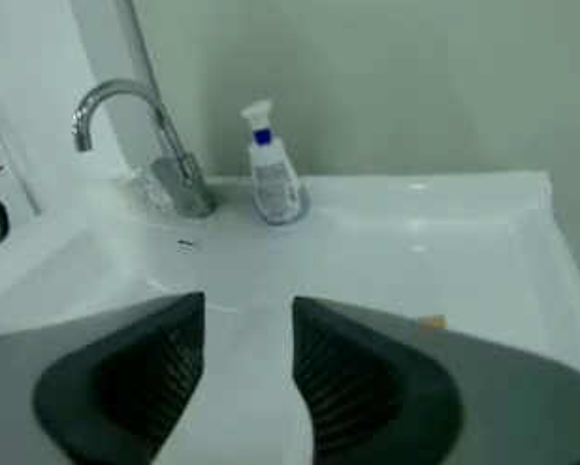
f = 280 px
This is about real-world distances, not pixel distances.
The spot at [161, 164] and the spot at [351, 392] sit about 35.5 cm from each other.
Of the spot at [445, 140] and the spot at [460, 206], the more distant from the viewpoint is the spot at [445, 140].
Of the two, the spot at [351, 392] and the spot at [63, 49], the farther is the spot at [63, 49].
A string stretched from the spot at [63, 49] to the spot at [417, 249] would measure 79.4 cm.
